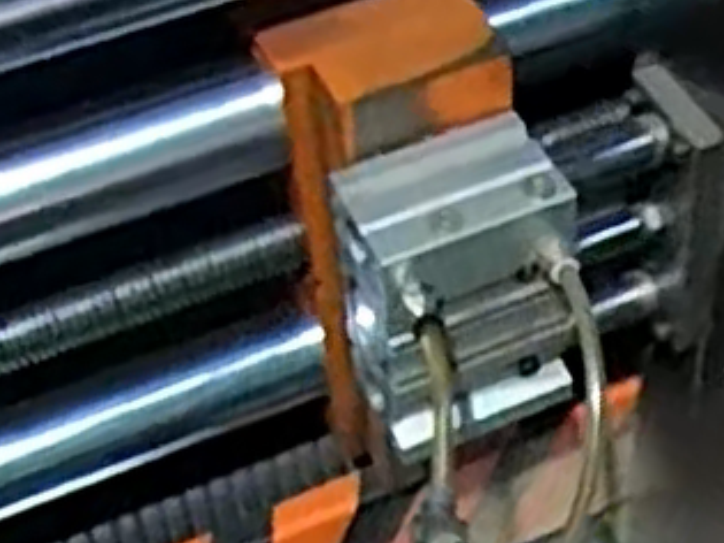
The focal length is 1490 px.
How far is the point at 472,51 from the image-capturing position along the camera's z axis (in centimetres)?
65.6

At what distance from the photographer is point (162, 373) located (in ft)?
2.555

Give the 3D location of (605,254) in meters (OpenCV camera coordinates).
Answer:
(0.122, -0.009, 0.743)

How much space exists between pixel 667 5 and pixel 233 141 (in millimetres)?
213

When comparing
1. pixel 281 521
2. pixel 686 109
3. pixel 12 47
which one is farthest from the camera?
pixel 281 521

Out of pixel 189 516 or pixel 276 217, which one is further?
pixel 189 516

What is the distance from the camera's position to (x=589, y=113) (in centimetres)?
73.6

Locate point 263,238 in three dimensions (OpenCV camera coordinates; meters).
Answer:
(-0.050, -0.017, 0.751)

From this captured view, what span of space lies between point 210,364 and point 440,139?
0.649ft

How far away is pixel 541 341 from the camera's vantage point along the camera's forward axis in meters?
0.707

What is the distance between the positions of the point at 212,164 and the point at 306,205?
0.050 m

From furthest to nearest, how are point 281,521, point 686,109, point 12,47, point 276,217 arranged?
point 281,521 → point 276,217 → point 686,109 → point 12,47

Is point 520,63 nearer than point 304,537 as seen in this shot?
Yes

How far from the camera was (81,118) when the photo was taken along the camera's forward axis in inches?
25.68

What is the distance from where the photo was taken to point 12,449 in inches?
30.12

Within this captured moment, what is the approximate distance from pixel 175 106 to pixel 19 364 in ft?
0.514

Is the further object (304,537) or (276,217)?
(304,537)

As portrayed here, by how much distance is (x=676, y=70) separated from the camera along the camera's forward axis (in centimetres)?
68.5

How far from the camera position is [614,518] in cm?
100.1

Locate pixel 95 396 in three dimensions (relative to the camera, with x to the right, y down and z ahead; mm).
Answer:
(-136, 64, 771)

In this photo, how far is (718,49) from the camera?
66.1cm

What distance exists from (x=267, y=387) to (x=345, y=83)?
0.729 feet

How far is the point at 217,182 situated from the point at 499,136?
0.450 feet
